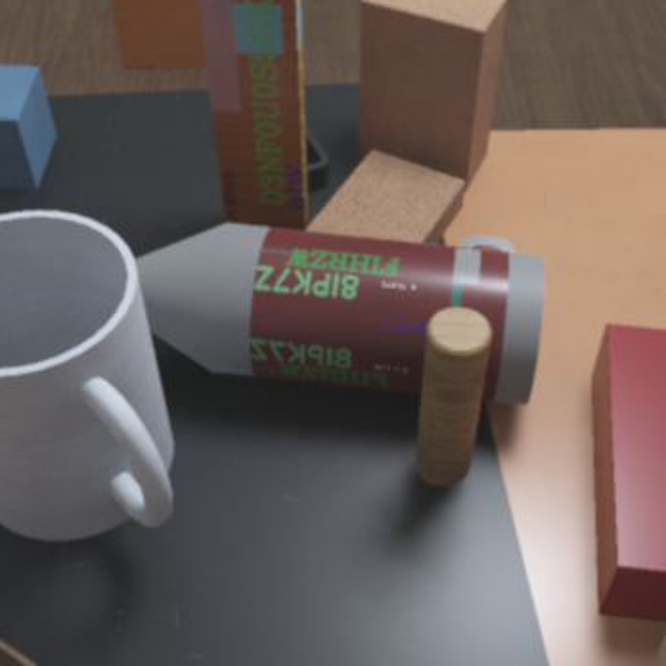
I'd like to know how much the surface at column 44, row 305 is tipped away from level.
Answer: 90 deg
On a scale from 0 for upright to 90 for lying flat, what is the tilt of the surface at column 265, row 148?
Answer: 0 deg
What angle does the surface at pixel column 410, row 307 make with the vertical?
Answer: 54 deg
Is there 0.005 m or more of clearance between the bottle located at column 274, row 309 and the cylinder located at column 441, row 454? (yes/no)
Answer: yes
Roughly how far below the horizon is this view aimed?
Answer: 48 deg
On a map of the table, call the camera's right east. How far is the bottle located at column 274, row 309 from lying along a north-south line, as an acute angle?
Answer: 81 deg
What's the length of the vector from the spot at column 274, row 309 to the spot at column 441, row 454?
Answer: 0.091 m
